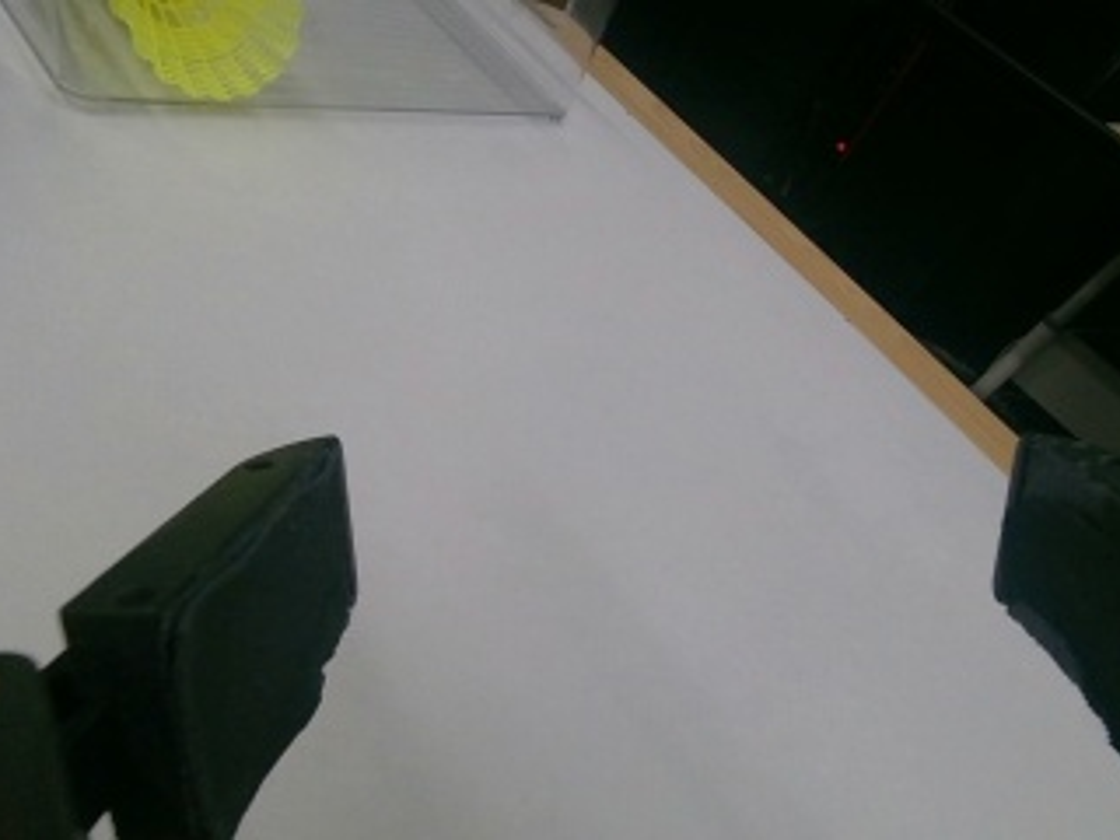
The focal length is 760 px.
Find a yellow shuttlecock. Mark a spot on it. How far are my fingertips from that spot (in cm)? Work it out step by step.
Where the fingertips would meet: pixel (670, 478), depth ≈ 11.2 cm
Yellow shuttlecock: pixel (218, 43), depth ≈ 28.2 cm
Ahead = object depth - fingertip depth = 28.2 - 11.2 = 17.0 cm
Right of the fingertips ≈ -15.5 cm
Down from the fingertips ≈ -15.0 cm
Total distance = sqrt(ahead^2 + right^2 + down^2) = sqrt(17.0^2 + (-15.5)^2 + (-15.0)^2) = 27.5 cm
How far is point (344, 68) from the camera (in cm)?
32.4
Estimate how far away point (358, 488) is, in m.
0.217
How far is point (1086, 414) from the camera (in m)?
1.546
